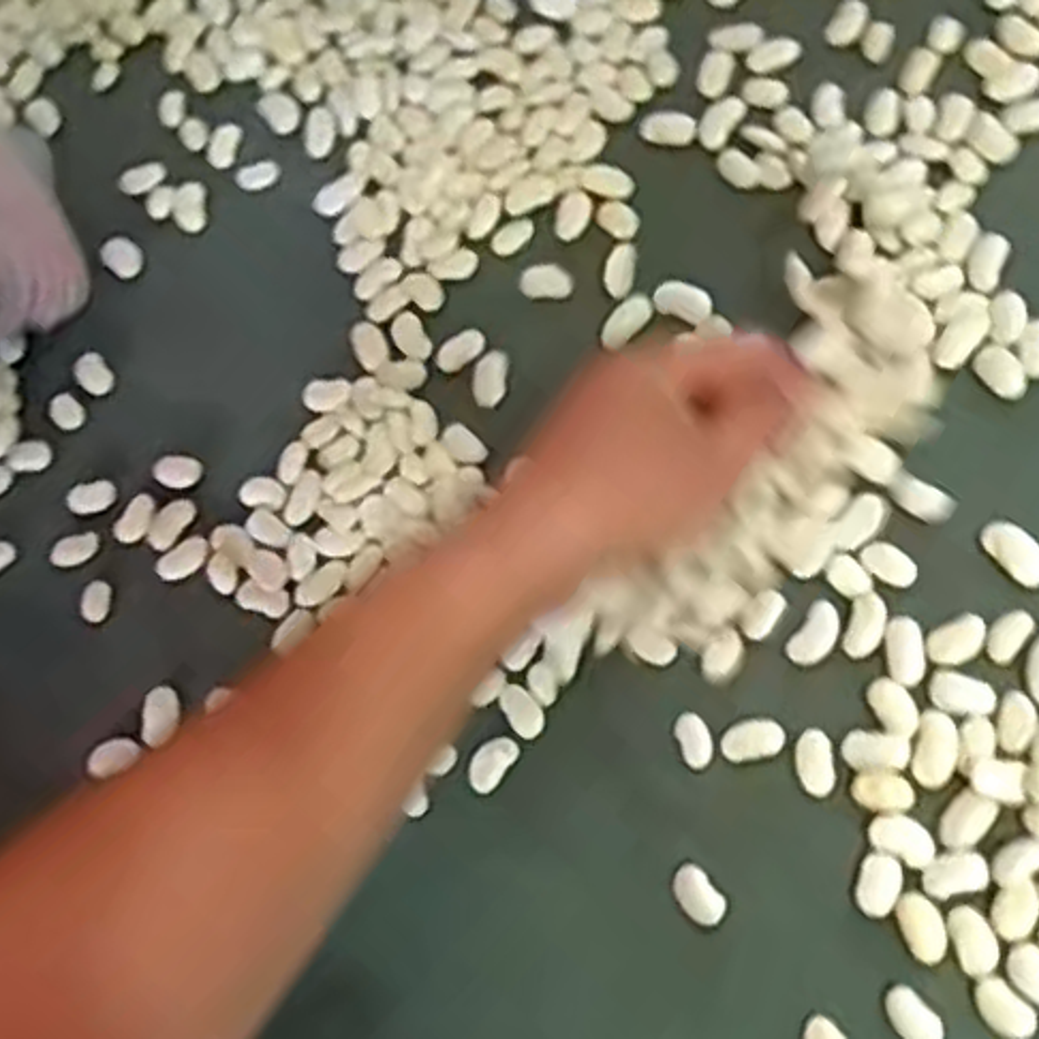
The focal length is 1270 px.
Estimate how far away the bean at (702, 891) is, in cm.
42.4
